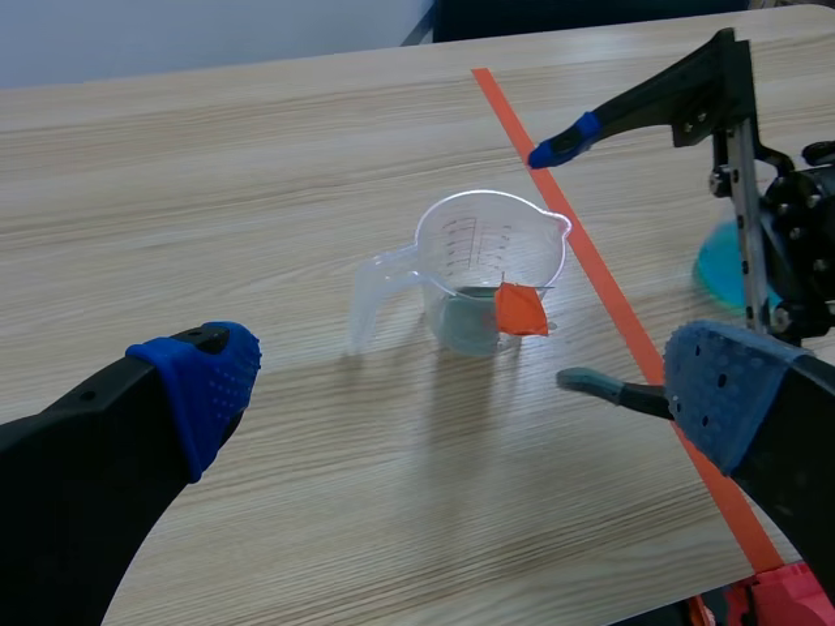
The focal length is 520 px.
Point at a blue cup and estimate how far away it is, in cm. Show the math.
Pixel: (720, 266)
Opposite edges: (716, 229), (721, 302)
Apparent span = sqrt((721 - 716)^2 + (302 - 229)^2) = 73 px
Physical span: about 5.9 cm
Distance from the camera = focal length * physical span / apparent span = 520 * 5.9 / 73 = 42.0 cm
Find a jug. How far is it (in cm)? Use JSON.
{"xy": [491, 269], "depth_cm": 39.3}
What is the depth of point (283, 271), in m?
0.42
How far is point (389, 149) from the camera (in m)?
0.50
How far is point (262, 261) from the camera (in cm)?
42.1
